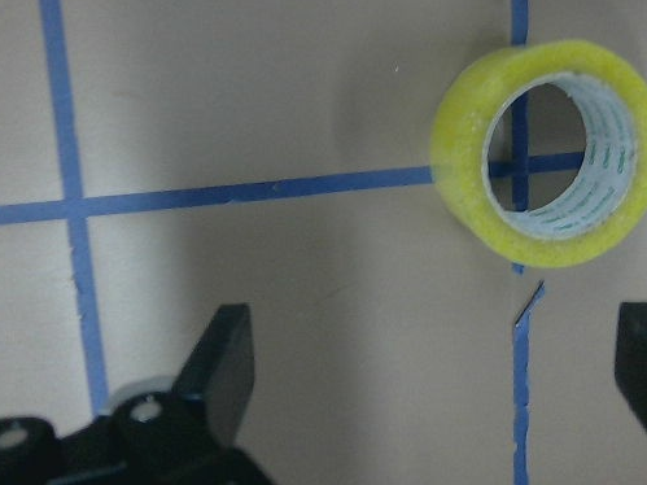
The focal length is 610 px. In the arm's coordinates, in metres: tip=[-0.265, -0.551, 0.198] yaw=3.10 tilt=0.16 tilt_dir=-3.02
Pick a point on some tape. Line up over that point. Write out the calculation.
Tape: at (610, 193)
Spot straight below the gripper: (365, 186)
Offset right in the picture ≈ 0.125 m
Offset up in the picture ≈ -0.002 m
Picture right, in the arm's axes = (cos(yaw), sin(yaw)) = (cos(3.10), sin(3.10)) = (-0.999, 0.042)
Picture up, in the arm's axes = (-sin(yaw), cos(yaw)) = (-0.042, -0.999)
Move = offset right × picture right + offset up × picture up = 0.125 × (-0.999, 0.042) + (-0.002) × (-0.042, -0.999) = (-0.125, 0.007) m
Goal = tip + move = (-0.265, -0.551) + (-0.125, 0.007) = (-0.390, -0.544) m
Length of the move = √((-0.125)² + 0.007²) = 0.125 m
Lined up before the move (within 0.02 m)? 0.125 ≥ 0.02, so no
